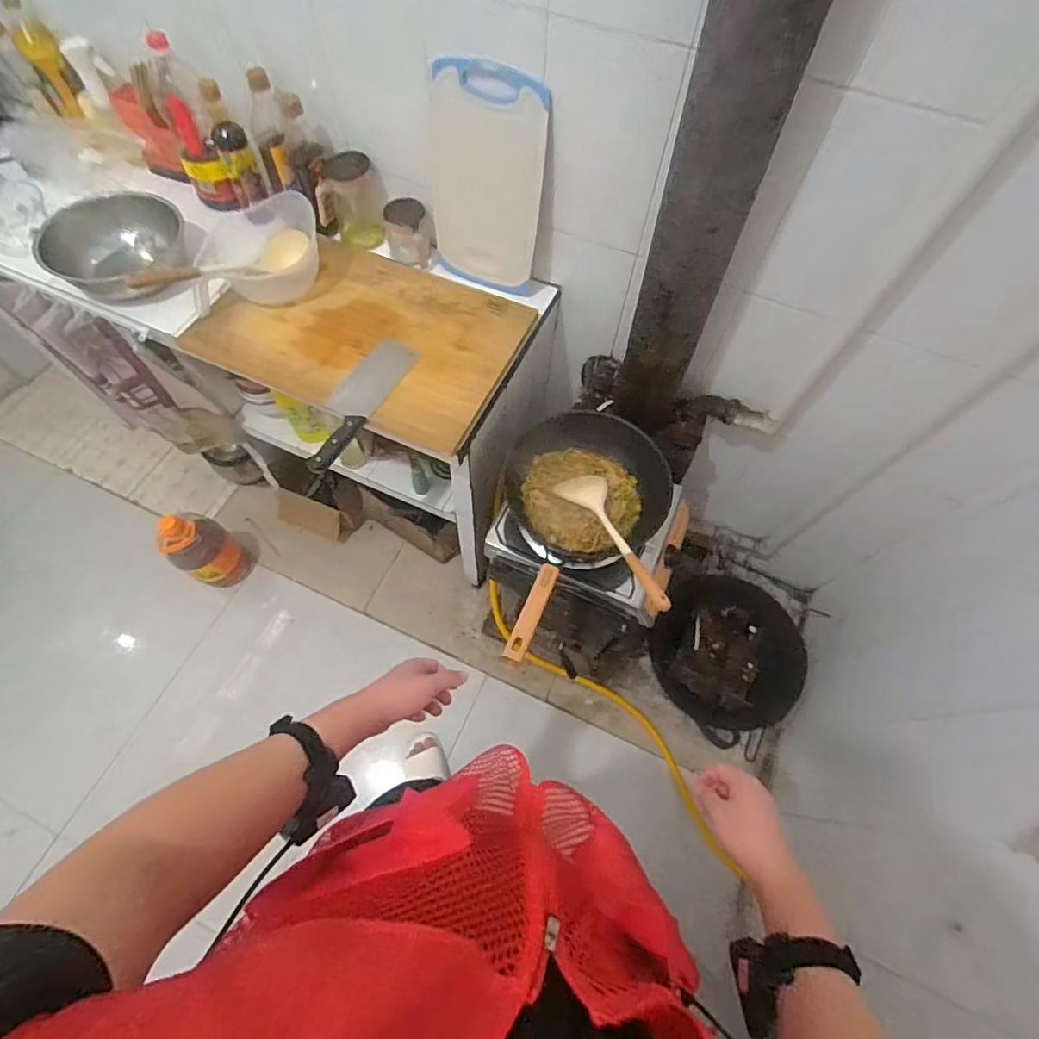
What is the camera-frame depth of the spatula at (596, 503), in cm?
93.4
